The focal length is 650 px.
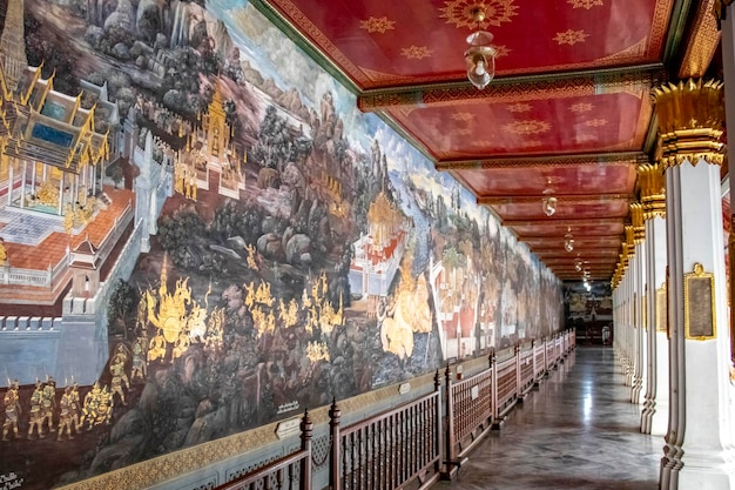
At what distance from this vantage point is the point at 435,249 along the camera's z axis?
12969 mm

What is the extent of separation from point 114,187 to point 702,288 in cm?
615

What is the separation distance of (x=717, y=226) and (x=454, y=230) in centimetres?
756

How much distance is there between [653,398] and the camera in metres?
11.3

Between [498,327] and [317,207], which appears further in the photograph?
[498,327]

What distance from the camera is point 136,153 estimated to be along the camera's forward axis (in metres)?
4.66

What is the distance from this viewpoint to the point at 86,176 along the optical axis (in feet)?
13.8

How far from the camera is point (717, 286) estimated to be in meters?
7.22

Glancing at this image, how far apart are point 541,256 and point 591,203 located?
14888mm

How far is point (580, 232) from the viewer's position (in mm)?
23344

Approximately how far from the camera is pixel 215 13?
566 centimetres

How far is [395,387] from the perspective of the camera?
33.1 ft

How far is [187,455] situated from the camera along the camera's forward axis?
16.8ft

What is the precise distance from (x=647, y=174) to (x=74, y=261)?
389 inches

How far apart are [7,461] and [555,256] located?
3116cm

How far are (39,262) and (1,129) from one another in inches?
31.0

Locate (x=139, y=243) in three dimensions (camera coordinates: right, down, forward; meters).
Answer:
(-1.64, -0.01, 4.65)

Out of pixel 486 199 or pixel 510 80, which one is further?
pixel 486 199

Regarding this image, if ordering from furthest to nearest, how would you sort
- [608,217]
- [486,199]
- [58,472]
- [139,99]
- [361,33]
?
[608,217]
[486,199]
[361,33]
[139,99]
[58,472]

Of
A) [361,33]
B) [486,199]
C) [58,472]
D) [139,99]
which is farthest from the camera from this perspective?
[486,199]

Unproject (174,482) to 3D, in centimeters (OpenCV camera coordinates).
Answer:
(-148, 182, 495)

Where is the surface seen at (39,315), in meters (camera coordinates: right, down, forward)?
(-1.94, 0.42, 3.81)

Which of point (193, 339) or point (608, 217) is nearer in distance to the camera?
point (193, 339)
